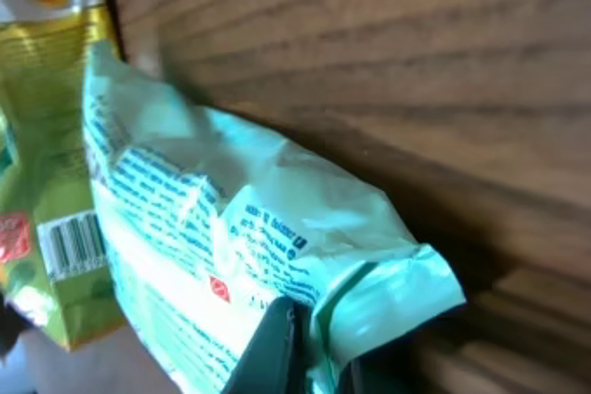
<question>For the fingers to point straight at the wipes packet at x=25, y=4, how much horizontal and vertical travel is needed?
[1] 9.4 cm to the right, then 3.2 cm up
[2] 9.4 cm to the right, then 3.2 cm down
[3] 9.4 cm to the left, then 3.2 cm down
[4] 9.4 cm to the left, then 3.2 cm up</question>
<answer>[4] 9.4 cm to the left, then 3.2 cm up</answer>
